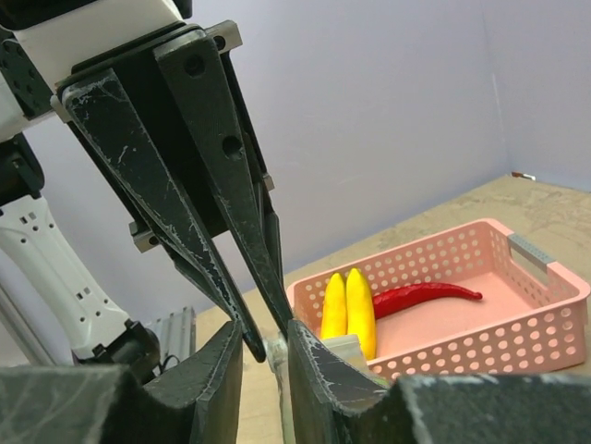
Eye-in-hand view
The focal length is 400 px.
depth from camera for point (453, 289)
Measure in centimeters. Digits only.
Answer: 55.2
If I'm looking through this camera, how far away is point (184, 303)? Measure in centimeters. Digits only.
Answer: 81.6
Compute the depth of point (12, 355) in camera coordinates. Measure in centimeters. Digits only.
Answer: 76.3
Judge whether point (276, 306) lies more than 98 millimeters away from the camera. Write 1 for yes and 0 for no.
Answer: 1
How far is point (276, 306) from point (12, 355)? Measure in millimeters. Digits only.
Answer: 863
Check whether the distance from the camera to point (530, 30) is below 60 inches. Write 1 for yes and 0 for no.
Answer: 1
